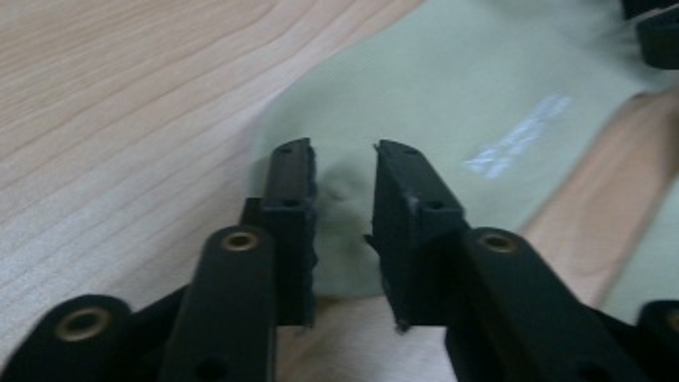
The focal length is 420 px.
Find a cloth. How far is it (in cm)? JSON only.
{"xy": [491, 80], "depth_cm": 13.9}
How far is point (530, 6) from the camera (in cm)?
16.1
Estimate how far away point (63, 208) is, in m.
0.11
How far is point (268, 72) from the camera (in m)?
0.14
